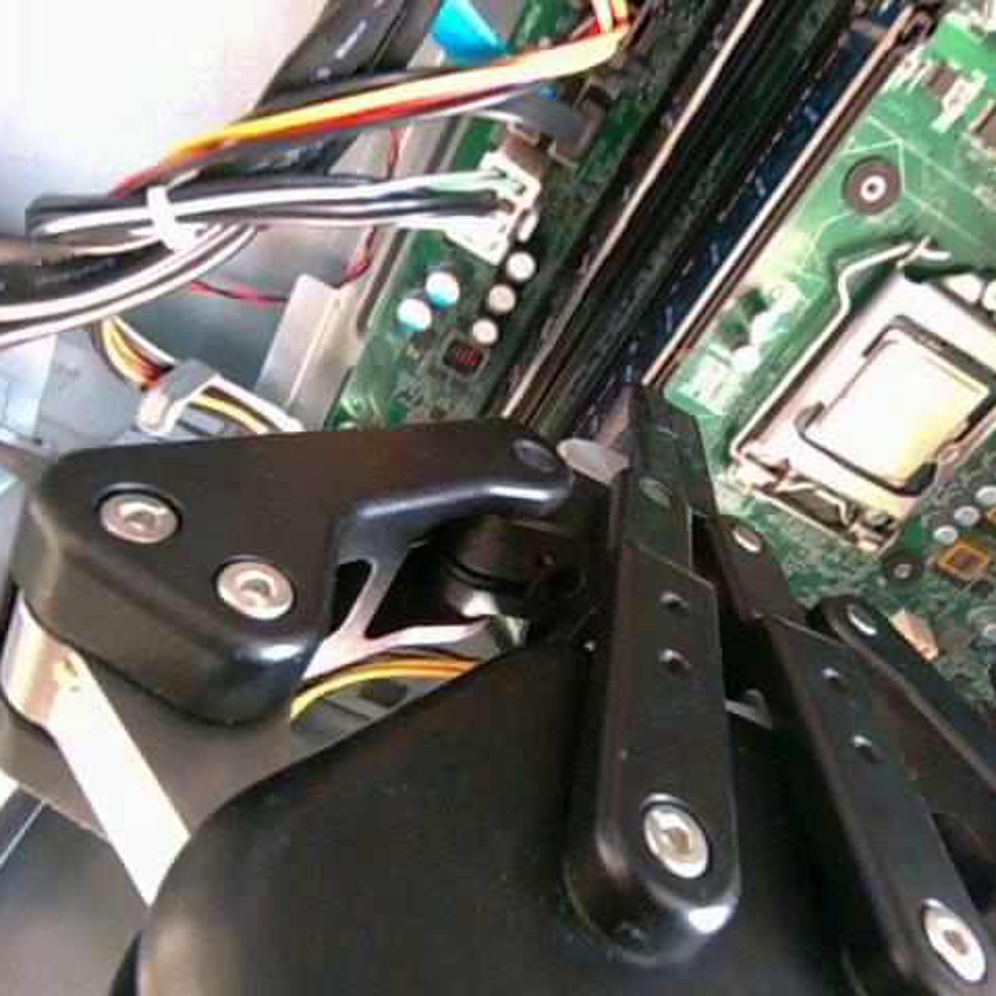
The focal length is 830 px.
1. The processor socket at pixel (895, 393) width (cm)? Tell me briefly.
The true width of the processor socket at pixel (895, 393) is 6.6 centimeters.
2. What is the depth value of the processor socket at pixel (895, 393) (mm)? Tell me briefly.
The camera sees the processor socket at pixel (895, 393) at a depth of 195 millimeters.
